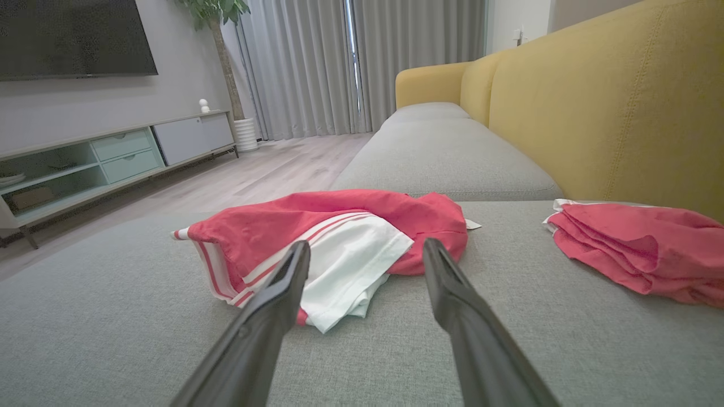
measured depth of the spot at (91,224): 164.5 centimeters
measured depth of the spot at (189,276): 32.5 centimeters
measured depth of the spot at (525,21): 172.0 centimeters
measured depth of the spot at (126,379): 21.5 centimeters
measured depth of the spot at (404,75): 260.7 centimeters
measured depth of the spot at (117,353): 23.9 centimeters
